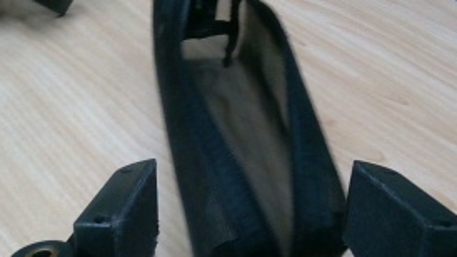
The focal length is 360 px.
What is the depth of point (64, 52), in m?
0.295
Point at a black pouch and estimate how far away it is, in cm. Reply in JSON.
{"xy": [239, 110], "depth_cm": 26.1}
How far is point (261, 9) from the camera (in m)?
0.204
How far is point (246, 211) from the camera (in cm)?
13.3
